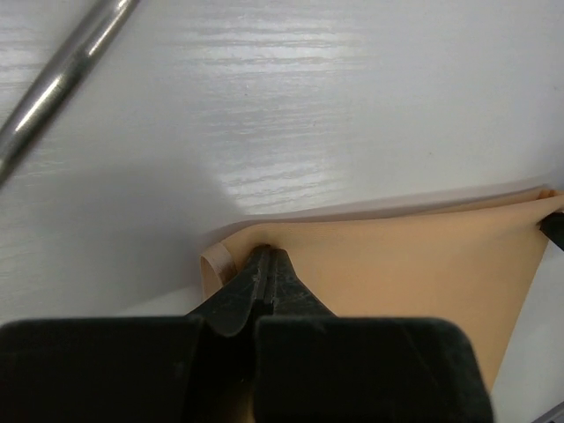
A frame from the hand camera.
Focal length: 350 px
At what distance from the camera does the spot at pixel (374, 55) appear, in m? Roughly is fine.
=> About 0.14 meters
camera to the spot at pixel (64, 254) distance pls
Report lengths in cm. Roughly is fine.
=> About 12 centimeters
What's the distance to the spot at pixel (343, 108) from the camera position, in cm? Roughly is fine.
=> About 14 centimeters
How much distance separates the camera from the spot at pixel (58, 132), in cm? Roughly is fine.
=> About 10 centimeters
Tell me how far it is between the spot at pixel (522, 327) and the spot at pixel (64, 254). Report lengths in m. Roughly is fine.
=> About 0.37 meters
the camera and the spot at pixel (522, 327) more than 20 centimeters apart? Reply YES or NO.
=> YES
